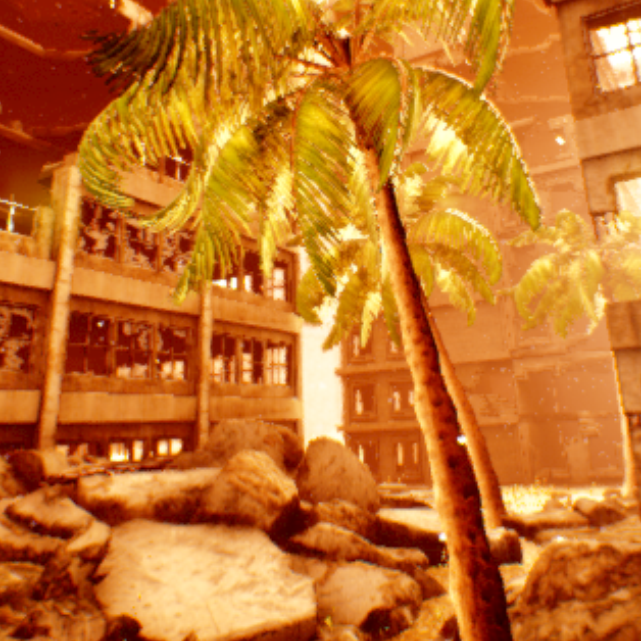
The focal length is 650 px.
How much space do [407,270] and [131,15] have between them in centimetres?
1655

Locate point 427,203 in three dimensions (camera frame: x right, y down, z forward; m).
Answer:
(3.74, -4.17, 21.97)

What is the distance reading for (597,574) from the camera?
8385 mm

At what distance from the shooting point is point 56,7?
28265mm

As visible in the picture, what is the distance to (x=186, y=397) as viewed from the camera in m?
19.6

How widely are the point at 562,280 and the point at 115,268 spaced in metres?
16.9

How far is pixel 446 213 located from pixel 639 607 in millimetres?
13164

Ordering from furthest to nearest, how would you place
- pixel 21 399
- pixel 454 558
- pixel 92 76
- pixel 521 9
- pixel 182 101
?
pixel 521 9 > pixel 92 76 > pixel 21 399 > pixel 182 101 > pixel 454 558

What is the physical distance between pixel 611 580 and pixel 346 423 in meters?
30.3

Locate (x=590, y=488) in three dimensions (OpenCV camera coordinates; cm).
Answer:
(1195, 705, 2976)

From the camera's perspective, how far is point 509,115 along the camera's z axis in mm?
39340

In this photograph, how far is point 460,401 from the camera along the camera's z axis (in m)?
18.4

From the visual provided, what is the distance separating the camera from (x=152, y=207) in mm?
19104

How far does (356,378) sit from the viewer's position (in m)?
38.4

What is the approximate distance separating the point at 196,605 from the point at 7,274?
9.24 meters

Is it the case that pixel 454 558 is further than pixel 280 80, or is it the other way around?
pixel 280 80

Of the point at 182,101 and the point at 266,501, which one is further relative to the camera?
the point at 266,501

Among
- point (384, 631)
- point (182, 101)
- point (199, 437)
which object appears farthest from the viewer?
point (199, 437)

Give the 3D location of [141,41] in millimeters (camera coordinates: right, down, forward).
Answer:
(-1163, -1835, 4077)

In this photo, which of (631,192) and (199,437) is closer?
(199,437)

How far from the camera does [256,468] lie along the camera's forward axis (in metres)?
12.4

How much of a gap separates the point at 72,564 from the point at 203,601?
68.3 inches

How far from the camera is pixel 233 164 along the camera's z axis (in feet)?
22.5
